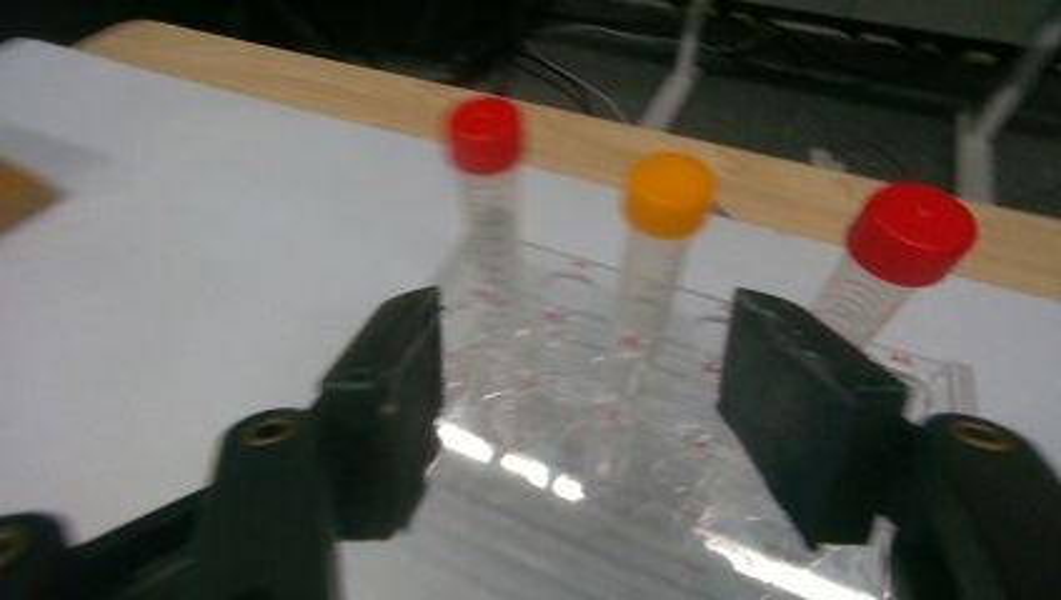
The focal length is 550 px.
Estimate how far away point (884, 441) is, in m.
0.068
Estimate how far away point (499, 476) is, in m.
0.203
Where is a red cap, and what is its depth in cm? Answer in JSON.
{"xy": [912, 233], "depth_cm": 10.6}
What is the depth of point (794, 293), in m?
0.264
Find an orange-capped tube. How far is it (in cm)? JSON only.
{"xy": [671, 181], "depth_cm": 12.6}
